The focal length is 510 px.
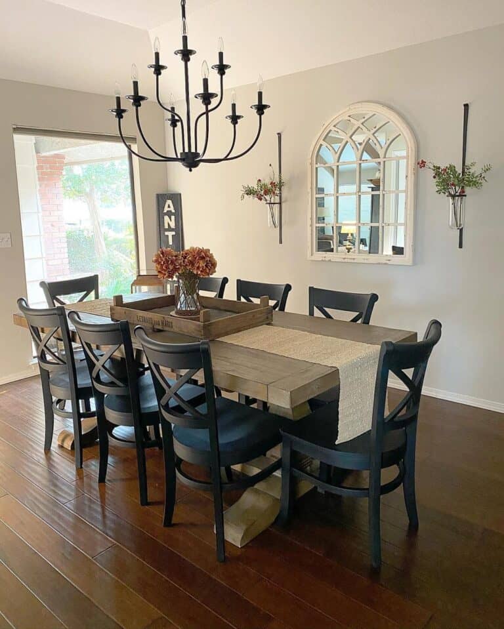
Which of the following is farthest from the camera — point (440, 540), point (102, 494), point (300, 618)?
point (102, 494)

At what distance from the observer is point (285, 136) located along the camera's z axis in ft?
14.4

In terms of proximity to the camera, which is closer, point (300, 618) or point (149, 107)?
point (300, 618)

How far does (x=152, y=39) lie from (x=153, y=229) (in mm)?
1828

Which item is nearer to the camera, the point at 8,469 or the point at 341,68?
the point at 8,469

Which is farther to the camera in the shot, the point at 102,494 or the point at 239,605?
the point at 102,494

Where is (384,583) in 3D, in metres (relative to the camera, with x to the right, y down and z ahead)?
(0.51, 1.04, 1.96)

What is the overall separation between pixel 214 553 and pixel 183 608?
1.05 ft

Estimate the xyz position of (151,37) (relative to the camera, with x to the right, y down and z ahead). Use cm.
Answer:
(-85, -234, 432)

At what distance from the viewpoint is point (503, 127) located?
3.25 meters

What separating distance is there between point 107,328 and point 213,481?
0.86m

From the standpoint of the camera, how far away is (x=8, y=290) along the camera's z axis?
171 inches

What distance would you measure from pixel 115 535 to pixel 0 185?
3162mm

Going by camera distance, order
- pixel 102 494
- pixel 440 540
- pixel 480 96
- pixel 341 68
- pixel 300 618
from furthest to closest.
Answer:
1. pixel 341 68
2. pixel 480 96
3. pixel 102 494
4. pixel 440 540
5. pixel 300 618

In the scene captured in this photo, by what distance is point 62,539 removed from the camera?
2273mm

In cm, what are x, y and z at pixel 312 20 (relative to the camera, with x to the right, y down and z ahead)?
(43, -209, 363)

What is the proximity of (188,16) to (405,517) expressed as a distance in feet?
12.7

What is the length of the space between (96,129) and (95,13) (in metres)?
1.14

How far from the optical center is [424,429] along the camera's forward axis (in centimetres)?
328

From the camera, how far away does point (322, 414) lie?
2.38m

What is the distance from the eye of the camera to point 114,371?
3109 millimetres

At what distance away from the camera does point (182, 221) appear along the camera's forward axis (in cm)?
545

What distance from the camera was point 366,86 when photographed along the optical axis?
12.5ft
